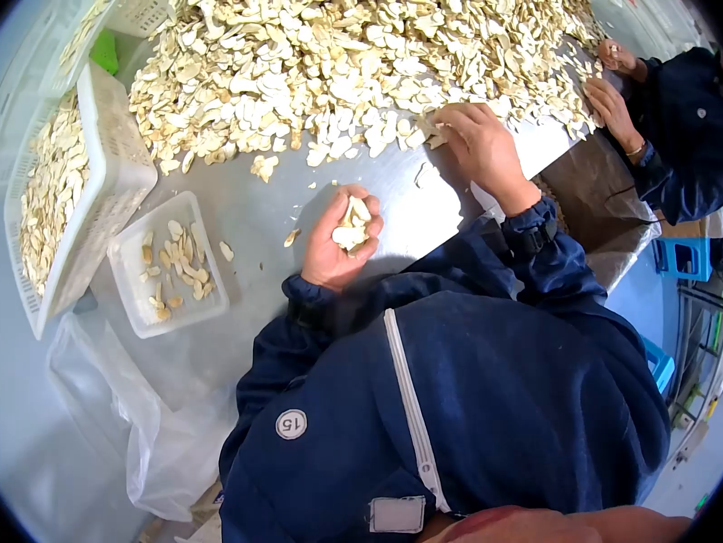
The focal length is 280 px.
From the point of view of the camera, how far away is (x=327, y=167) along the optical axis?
0.375m

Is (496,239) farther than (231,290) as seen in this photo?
No

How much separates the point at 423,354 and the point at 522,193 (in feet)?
0.748

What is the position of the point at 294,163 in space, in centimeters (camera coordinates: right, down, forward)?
(-9.6, -15.6, 37.2)

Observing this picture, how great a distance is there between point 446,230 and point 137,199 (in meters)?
0.516

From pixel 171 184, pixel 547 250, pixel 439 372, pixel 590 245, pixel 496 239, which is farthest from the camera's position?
pixel 590 245

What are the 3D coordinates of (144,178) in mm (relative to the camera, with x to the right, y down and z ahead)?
(-358, -150, 336)

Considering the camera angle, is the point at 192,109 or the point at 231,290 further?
the point at 231,290

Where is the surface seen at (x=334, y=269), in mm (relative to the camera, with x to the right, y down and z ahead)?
(-35, -3, 358)

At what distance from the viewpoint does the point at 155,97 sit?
0.296 m

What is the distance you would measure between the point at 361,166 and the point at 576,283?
33.3 cm

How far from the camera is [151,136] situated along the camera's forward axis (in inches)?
13.47

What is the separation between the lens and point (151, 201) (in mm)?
380

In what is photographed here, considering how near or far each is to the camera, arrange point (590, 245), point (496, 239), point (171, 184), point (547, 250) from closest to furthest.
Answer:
point (547, 250), point (496, 239), point (171, 184), point (590, 245)

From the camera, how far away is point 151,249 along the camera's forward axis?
393 millimetres

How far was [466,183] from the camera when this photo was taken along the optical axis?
0.379m

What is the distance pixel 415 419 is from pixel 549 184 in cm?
98.7

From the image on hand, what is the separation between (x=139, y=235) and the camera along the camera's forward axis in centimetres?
38.5

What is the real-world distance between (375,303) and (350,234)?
9.9cm

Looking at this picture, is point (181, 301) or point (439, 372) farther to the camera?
point (181, 301)

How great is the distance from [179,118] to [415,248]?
0.434 m

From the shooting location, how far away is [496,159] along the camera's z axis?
0.921 ft

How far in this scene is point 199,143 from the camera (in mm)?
361
